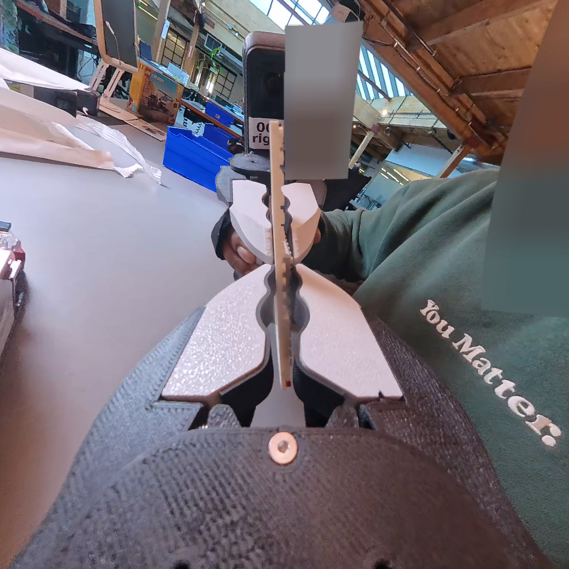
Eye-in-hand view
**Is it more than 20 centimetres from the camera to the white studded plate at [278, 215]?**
No.

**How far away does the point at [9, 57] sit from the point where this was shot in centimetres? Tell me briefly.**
Roughly 29.6 centimetres from the viewpoint.

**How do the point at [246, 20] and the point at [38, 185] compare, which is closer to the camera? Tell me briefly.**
The closer one is the point at [38, 185].

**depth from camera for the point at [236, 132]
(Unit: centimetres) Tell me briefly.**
The depth is 247.3 centimetres.

